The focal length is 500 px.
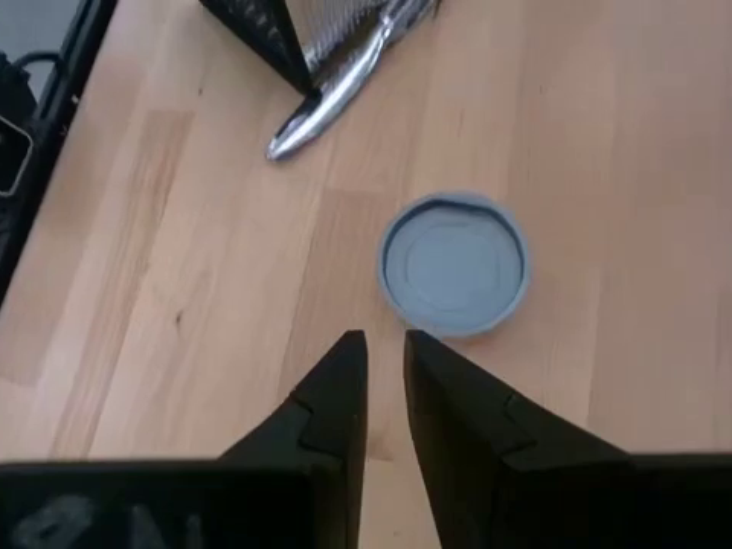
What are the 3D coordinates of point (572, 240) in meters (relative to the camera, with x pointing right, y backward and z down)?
(0.097, -0.237, -0.016)

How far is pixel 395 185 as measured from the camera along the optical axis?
0.263 meters

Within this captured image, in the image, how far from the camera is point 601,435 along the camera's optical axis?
212 mm

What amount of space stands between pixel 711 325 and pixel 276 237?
20.6 centimetres

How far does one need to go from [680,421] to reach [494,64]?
195mm

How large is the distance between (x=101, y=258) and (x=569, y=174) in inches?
10.28

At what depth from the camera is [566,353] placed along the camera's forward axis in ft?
0.734

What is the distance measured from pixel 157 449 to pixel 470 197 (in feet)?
0.642

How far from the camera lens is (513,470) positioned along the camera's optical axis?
0.185 feet

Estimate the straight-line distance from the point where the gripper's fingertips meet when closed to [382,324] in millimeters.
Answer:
134

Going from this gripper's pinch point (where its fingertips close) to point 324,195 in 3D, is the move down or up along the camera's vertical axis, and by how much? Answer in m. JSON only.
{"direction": "up", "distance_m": 0.061}

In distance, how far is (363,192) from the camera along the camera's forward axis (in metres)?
0.265

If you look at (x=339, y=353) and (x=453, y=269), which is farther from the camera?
(x=453, y=269)

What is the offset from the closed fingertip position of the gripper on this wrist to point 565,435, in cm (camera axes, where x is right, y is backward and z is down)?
(2.0, 4.6, 0.2)

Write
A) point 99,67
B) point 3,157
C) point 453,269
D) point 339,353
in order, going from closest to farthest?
1. point 339,353
2. point 453,269
3. point 3,157
4. point 99,67

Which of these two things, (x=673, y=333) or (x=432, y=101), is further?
(x=432, y=101)

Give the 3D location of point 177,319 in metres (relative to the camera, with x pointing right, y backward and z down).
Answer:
(-0.102, -0.265, 0.024)

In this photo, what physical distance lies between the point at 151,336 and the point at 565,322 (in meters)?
0.209

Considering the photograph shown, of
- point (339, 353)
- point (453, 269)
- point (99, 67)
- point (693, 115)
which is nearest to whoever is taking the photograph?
point (339, 353)

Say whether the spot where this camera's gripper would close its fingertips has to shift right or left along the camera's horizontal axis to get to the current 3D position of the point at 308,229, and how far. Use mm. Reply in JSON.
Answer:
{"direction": "left", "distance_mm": 36}

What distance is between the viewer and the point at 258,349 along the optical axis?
25.1 cm

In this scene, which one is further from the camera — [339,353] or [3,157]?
[3,157]

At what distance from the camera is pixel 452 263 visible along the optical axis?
21.8 centimetres

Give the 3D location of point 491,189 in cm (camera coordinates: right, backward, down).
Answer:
(6.3, -25.2, -4.2)

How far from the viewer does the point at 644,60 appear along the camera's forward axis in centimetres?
25.6

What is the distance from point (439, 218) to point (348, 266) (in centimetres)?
5.6

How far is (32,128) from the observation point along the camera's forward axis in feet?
1.006
